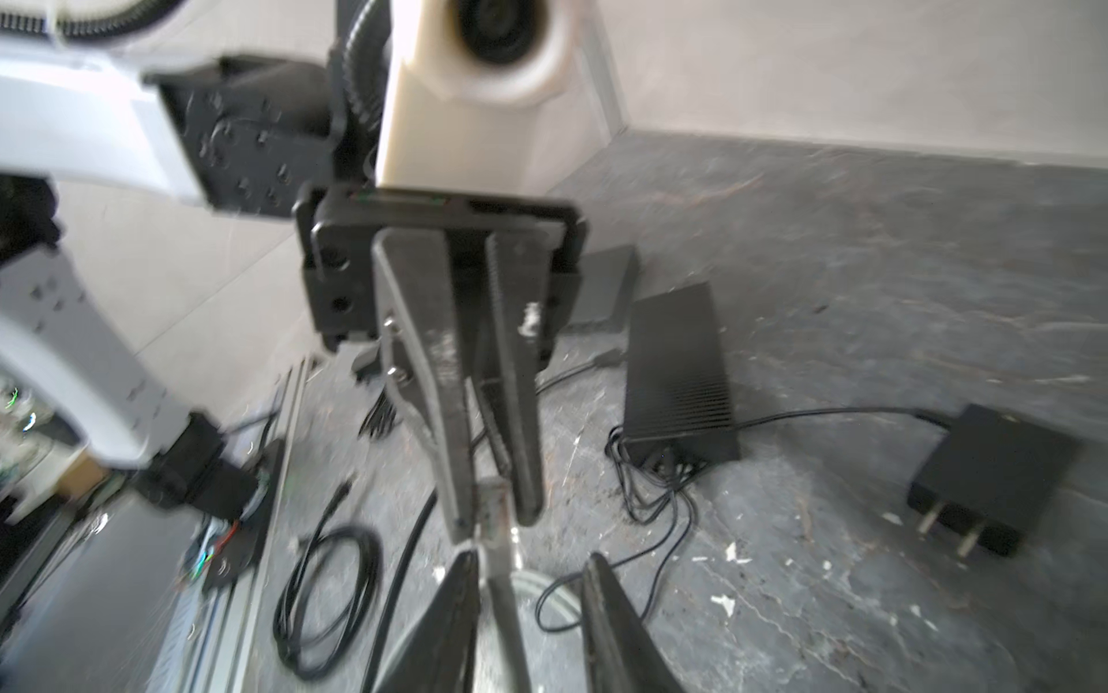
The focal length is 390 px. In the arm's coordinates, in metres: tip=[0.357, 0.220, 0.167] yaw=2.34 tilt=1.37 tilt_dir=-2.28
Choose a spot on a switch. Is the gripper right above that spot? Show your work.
Switch: at (677, 371)
Going straight down, the gripper lands at: (526, 569)
Error right in the picture ≈ 0.057 m
Error up in the picture ≈ 0.157 m
Picture right, in the arm's axes = (cos(yaw), sin(yaw)) = (cos(2.34), sin(2.34)) = (-0.696, 0.718)
Picture up, in the arm's axes = (-sin(yaw), cos(yaw)) = (-0.718, -0.696)
Move = error right · picture right + error up · picture up = 0.057 · (-0.696, 0.718) + 0.157 · (-0.718, -0.696) = (-0.152, -0.068) m
Target = tip + move = (0.357, 0.220) + (-0.152, -0.068) = (0.205, 0.152) m
Length of the move = √((-0.152)² + (-0.068)²) = 0.167 m
Lined up (within 0.02 m)? 0.167 ≥ 0.02, so no
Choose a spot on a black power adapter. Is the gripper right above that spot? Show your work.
Black power adapter: at (988, 480)
Going straight down, the gripper lands at: (526, 569)
Error right in the picture ≈ 0.156 m
Error up in the picture ≈ 0.051 m
Picture right, in the arm's axes = (cos(yaw), sin(yaw)) = (cos(2.34), sin(2.34)) = (-0.696, 0.718)
Picture up, in the arm's axes = (-sin(yaw), cos(yaw)) = (-0.718, -0.696)
Move = error right · picture right + error up · picture up = 0.156 · (-0.696, 0.718) + 0.051 · (-0.718, -0.696) = (-0.145, 0.077) m
Target = tip + move = (0.357, 0.220) + (-0.145, 0.077) = (0.212, 0.297) m
Length of the move = √((-0.145)² + 0.077²) = 0.164 m
Lined up (within 0.02 m)? 0.164 ≥ 0.02, so no
